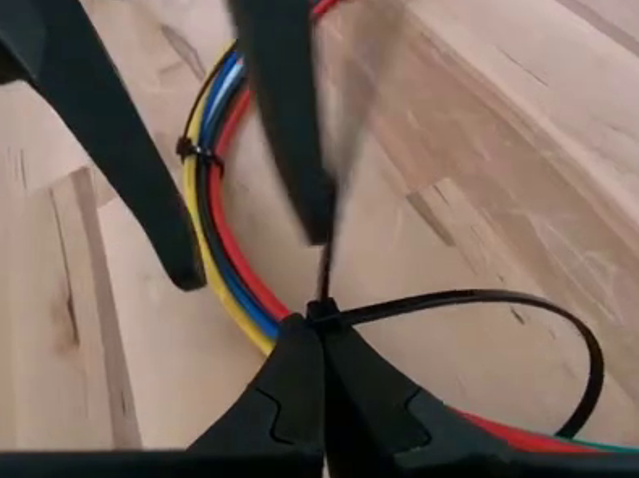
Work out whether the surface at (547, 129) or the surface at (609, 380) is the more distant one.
surface at (547, 129)
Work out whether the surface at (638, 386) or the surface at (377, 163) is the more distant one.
surface at (377, 163)
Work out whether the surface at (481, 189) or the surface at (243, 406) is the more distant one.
surface at (481, 189)
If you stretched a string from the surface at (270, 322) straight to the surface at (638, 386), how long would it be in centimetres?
10.4
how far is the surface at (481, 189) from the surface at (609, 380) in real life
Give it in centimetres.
7.7
